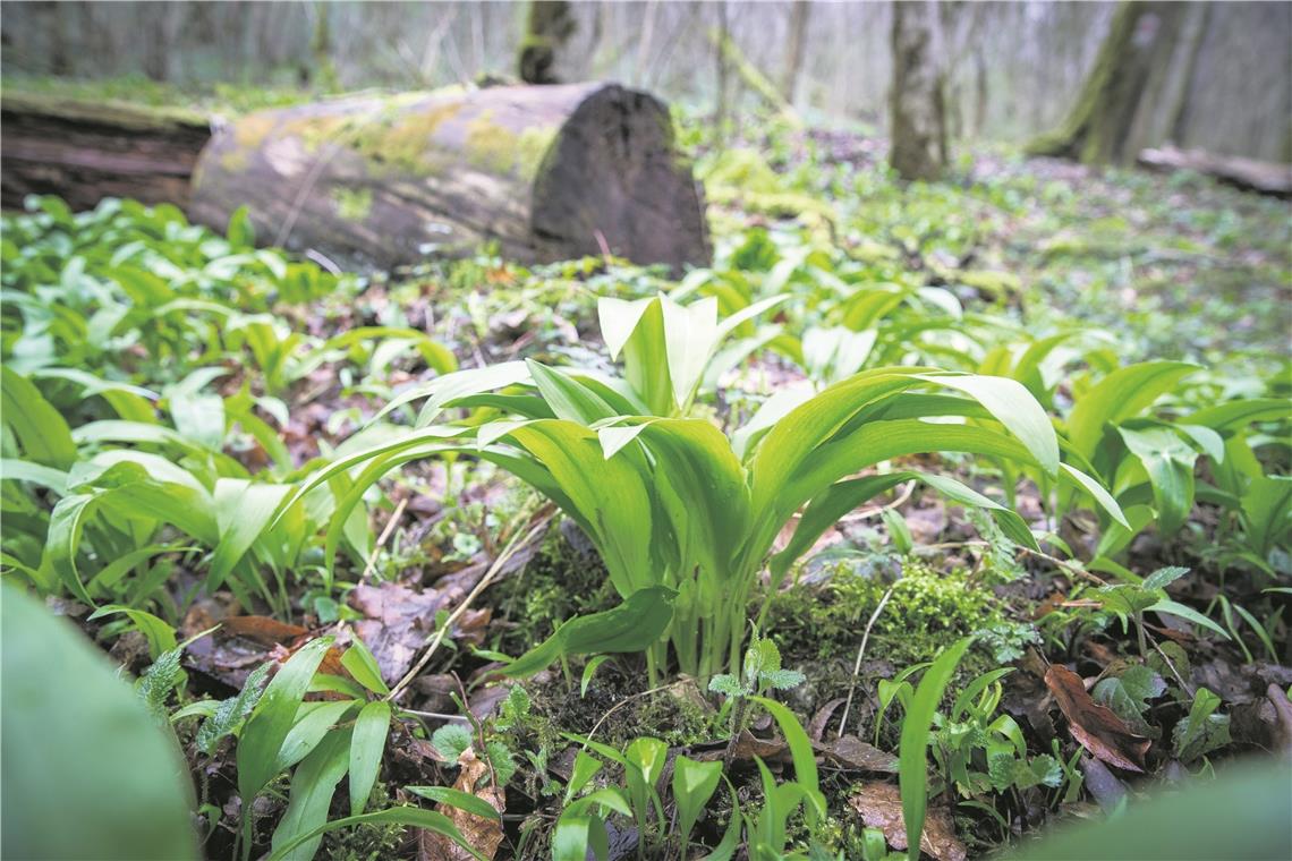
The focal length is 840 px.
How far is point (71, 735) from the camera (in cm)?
14.7
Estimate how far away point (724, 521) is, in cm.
33.0
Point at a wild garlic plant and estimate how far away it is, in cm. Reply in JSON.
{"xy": [702, 472], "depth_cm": 31.6}
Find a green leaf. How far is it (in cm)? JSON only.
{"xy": [603, 631], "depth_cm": 33.3}
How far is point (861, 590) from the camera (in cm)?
41.3
